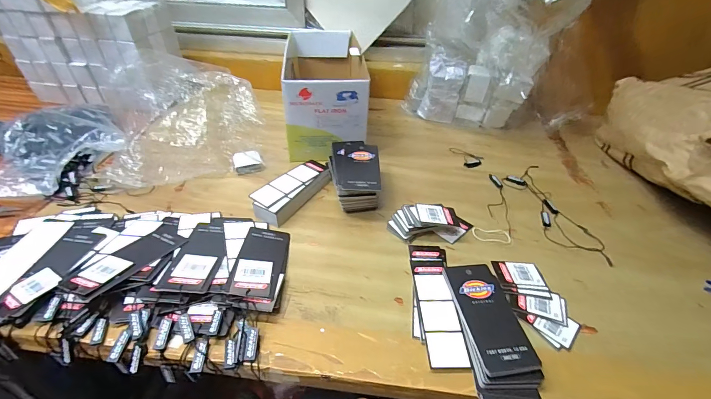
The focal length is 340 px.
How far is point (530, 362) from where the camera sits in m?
0.286

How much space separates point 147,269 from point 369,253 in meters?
0.237

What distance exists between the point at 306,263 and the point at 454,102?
432 mm

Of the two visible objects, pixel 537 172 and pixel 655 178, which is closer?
pixel 655 178

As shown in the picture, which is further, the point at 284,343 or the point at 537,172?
the point at 537,172

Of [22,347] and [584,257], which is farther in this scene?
[584,257]

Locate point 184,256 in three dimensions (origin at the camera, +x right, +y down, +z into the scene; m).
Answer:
(-0.183, 0.061, 0.362)

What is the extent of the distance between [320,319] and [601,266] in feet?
1.079

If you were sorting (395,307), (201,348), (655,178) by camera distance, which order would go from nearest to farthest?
(201,348)
(395,307)
(655,178)

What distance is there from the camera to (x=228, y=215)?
0.448 meters

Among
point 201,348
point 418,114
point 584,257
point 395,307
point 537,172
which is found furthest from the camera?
point 418,114

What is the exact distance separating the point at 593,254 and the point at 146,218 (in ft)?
1.812

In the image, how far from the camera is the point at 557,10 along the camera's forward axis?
45.9 cm

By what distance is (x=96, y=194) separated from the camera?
46.4cm

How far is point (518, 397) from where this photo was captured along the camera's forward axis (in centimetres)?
27.9

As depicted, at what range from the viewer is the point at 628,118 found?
51.4cm

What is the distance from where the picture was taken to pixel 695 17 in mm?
647

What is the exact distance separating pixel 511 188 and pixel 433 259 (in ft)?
0.677

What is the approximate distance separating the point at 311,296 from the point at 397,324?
9.3 cm

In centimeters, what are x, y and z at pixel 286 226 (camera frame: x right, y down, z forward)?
(-8.9, 3.4, 43.5)

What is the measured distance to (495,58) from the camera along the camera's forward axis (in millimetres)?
550

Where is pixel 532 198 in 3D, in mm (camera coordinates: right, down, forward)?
(257, -1, 490)

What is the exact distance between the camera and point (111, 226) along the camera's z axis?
0.405 meters
